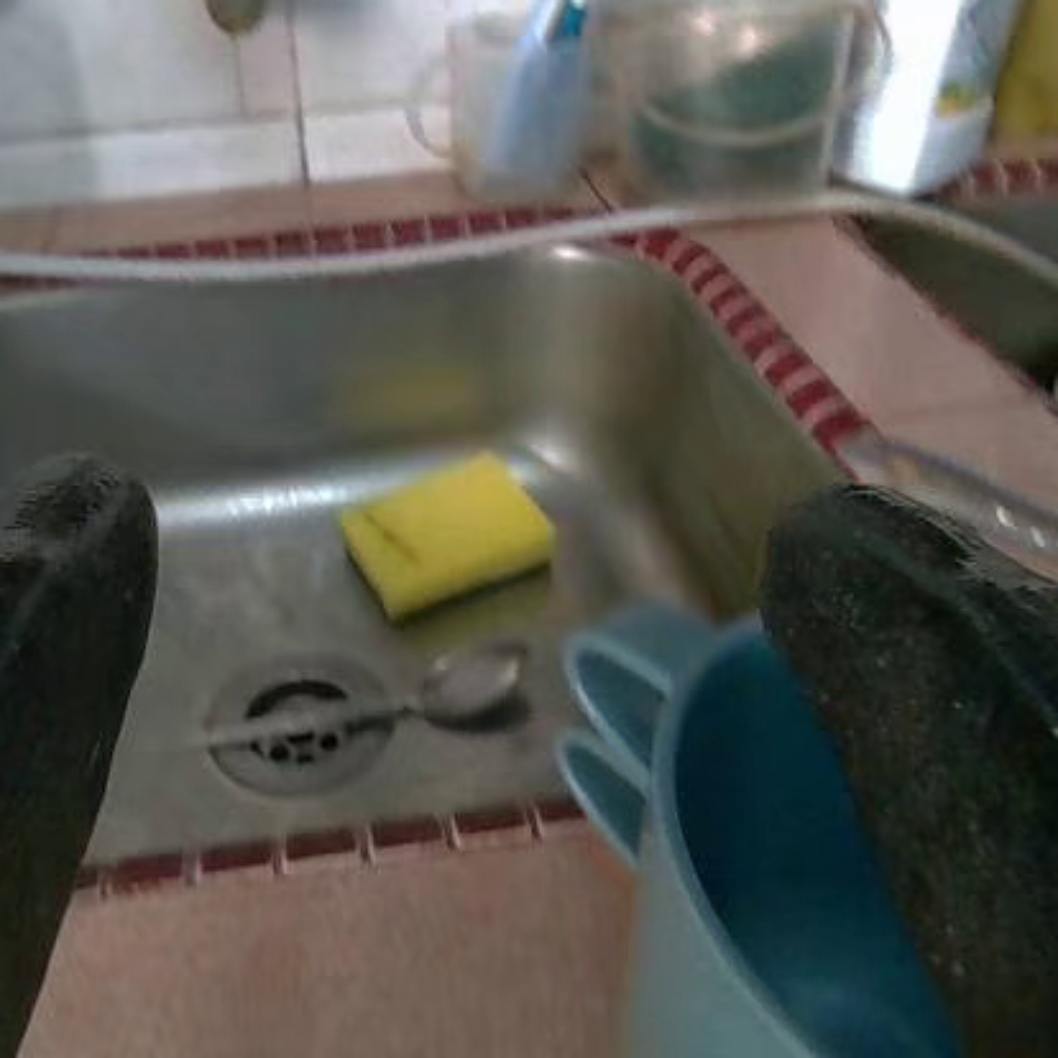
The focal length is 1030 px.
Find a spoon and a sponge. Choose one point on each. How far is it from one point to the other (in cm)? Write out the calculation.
Spoon: at (471, 681), depth ≈ 47.7 cm
Sponge: at (461, 527), depth ≈ 53.4 cm
Offset across the image ≈ 6.7 cm
Depth offset = 53.4 − 47.7 = 5.7 cm
Total distance = √(offset across the image² + depth offset²) = √(6.7² + 5.7²) = 8.8 cm
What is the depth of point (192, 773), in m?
0.458
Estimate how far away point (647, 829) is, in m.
0.141
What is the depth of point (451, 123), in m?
0.533
